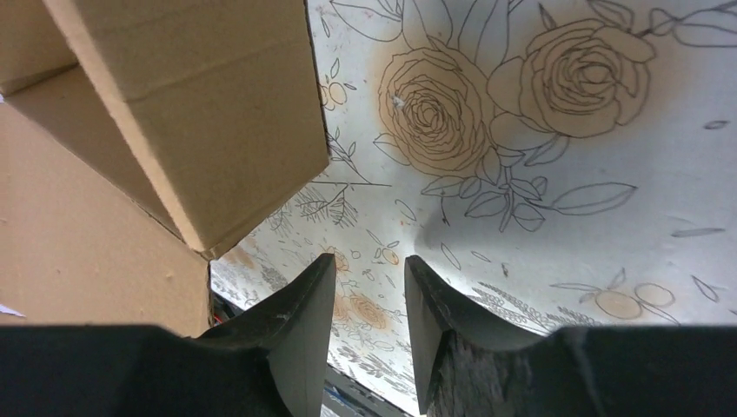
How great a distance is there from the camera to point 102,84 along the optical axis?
8.8cm

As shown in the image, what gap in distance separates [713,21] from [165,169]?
0.12 m

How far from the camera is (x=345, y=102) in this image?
0.13 metres

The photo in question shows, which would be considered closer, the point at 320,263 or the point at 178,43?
the point at 178,43

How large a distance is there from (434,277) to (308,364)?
43mm

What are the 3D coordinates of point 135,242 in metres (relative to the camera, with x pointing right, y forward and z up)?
(-0.096, 0.151, -0.012)

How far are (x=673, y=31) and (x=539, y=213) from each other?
0.172 feet

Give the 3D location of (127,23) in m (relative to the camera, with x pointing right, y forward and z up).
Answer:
(-0.056, 0.085, 0.043)

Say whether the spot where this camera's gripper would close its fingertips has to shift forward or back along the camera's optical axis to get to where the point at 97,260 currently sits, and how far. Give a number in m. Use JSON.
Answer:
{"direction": "forward", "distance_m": 0.022}

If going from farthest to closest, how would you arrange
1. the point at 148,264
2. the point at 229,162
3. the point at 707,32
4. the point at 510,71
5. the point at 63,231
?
the point at 63,231 > the point at 148,264 > the point at 229,162 > the point at 510,71 > the point at 707,32

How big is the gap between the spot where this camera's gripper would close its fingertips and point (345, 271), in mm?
64

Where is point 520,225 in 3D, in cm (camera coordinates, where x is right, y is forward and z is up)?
(4.5, 11.4, -0.4)

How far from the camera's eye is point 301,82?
0.428 ft

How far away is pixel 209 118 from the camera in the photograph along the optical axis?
0.11 metres

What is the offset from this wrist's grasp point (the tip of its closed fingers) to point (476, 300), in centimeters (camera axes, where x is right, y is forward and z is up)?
(4.2, 0.0, -1.6)

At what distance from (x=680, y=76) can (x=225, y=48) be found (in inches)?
4.24

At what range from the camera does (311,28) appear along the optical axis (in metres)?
0.12

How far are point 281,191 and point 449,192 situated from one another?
62 mm

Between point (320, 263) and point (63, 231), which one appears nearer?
point (320, 263)

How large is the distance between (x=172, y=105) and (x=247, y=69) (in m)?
0.03

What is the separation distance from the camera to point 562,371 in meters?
0.03

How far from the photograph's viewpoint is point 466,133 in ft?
0.35

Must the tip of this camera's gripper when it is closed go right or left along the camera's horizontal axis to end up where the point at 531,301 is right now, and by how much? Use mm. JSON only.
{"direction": "right", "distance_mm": 56}

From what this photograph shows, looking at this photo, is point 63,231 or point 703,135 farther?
point 63,231

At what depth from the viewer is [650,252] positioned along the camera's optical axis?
3.67 inches

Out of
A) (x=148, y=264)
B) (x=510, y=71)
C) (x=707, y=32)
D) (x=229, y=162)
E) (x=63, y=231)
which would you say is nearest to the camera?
(x=707, y=32)

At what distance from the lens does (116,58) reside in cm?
8.5
